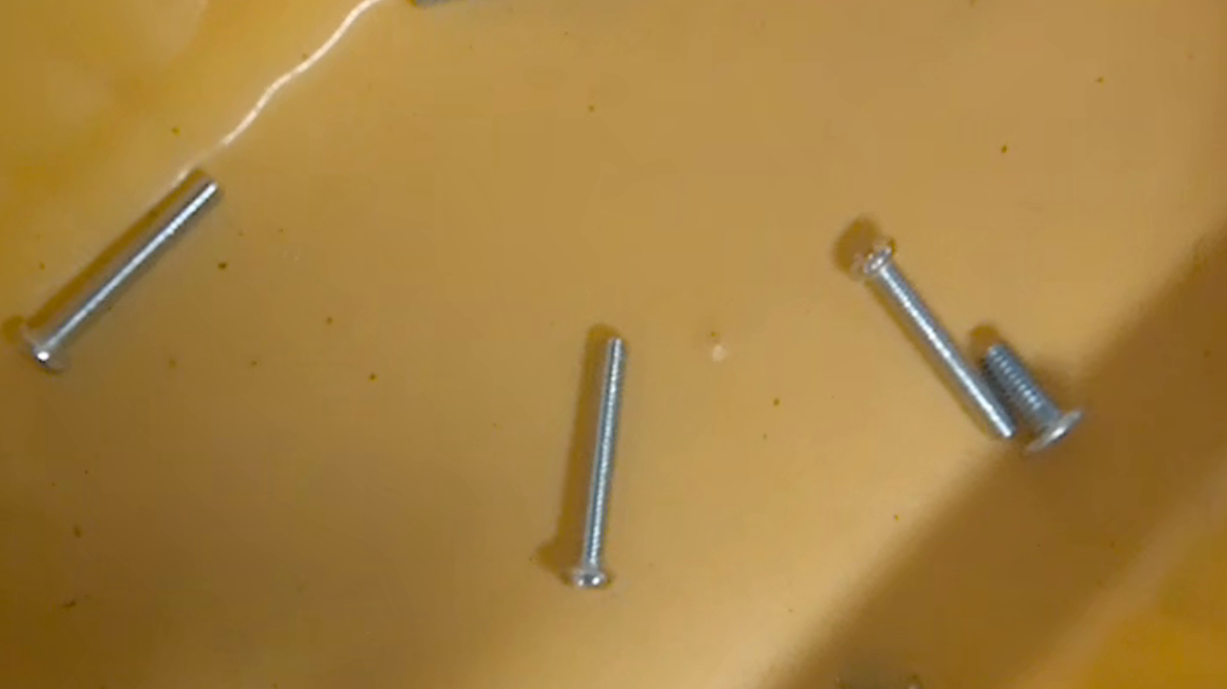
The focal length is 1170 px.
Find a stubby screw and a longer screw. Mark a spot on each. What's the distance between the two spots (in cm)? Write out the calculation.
Stubby screw: at (1017, 386), depth ~ 16.9 cm
Longer screw: at (879, 255), depth ~ 16.9 cm
Offset in the image plane ~ 2.7 cm
Depth offset = 16.9 - 16.9 = 0.0 cm
Straight-line distance = sqrt(offset in the image plane**2 + depth offset**2) = sqrt(2.7**2 + 0.0**2) = 2.7 cm
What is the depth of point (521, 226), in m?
0.167
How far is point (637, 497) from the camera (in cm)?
16.7
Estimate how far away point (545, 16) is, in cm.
16.9
